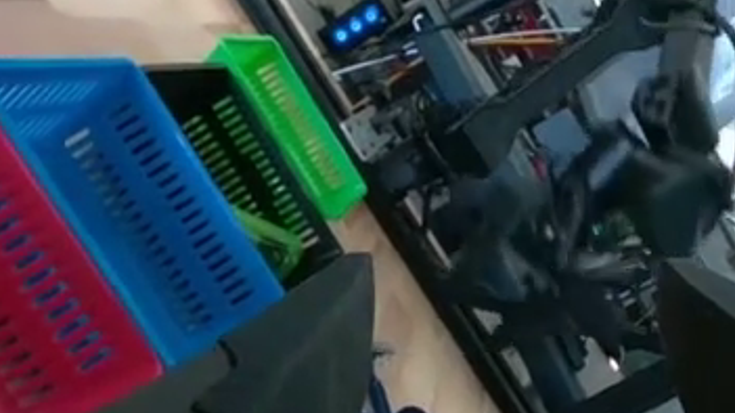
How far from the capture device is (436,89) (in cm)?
121.8

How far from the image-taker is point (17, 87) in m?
0.305

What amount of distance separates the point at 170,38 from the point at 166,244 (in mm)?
233

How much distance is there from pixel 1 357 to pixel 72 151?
14.0 centimetres

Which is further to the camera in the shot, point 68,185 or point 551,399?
point 551,399

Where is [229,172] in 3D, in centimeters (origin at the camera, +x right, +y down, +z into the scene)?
(-9.9, -2.5, 51.5)

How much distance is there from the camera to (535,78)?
70.7 centimetres

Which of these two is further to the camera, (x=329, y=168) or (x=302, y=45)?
(x=302, y=45)

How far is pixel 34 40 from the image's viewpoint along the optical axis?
1.343 ft

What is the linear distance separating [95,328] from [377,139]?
0.651 meters

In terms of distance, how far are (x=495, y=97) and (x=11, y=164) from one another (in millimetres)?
556

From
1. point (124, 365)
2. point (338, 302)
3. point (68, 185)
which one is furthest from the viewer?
point (68, 185)

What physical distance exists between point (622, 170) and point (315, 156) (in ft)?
0.861

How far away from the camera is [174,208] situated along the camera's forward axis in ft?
1.308

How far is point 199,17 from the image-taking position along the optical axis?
2.108 feet

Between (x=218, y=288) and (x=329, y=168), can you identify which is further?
(x=329, y=168)

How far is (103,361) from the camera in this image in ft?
0.918

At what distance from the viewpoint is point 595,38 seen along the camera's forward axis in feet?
2.258

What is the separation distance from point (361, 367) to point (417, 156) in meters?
0.721

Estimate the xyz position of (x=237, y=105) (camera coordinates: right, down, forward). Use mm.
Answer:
(-93, -75, 511)

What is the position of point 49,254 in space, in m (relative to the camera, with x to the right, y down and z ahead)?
(-0.119, 0.018, 0.276)

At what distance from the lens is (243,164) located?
514 mm

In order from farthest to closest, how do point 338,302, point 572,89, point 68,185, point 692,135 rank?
point 572,89
point 692,135
point 68,185
point 338,302
